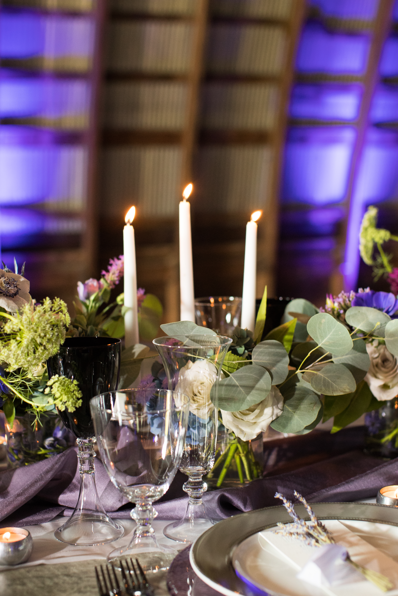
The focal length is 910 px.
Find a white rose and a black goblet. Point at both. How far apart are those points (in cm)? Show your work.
White rose: at (255, 416), depth: about 95.9 cm
Black goblet: at (92, 384), depth: about 92.7 cm
Offset across the image: about 17.2 cm
Depth offset = 95.9 - 92.7 = 3.2 cm
Straight-line distance = sqrt(offset across the image^2 + depth offset^2) = sqrt(17.2^2 + 3.2^2) = 17.5 cm
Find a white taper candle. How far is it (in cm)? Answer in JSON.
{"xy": [130, 282], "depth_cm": 106.5}
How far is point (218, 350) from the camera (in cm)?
92.9
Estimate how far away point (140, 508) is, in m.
0.872
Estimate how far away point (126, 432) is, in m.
0.847
